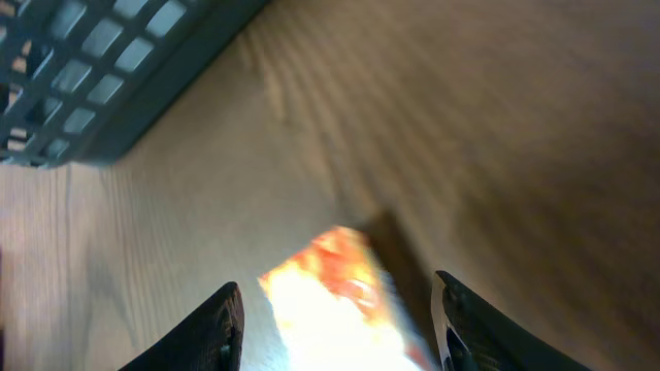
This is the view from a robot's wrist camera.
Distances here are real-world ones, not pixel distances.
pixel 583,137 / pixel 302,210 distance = 14.0 centimeters
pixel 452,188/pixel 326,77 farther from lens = pixel 326,77
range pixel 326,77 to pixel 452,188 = 10.9 centimeters
